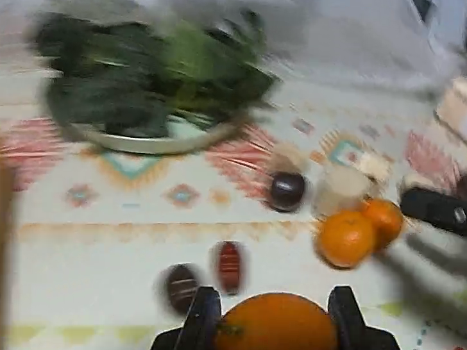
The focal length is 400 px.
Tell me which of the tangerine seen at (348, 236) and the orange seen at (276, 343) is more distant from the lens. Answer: the tangerine
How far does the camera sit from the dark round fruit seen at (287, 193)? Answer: 0.264 m
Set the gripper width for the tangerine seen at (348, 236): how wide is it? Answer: 0.037 m
